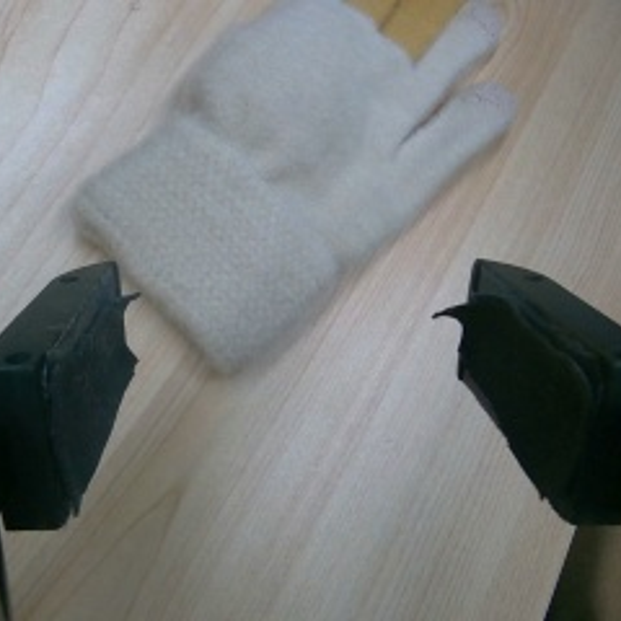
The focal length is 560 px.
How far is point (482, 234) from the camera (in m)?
0.217
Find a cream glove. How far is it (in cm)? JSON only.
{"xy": [298, 159], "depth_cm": 18.4}
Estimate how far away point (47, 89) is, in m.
0.191
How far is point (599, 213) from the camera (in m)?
0.232
